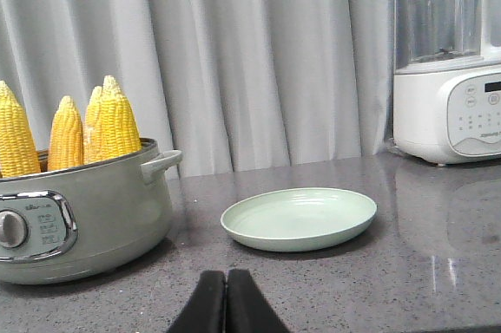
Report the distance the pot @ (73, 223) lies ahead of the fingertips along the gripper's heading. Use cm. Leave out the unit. 31.9
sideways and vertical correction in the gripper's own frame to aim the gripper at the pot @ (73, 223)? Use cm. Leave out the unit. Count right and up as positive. [-16.0, -12.3]
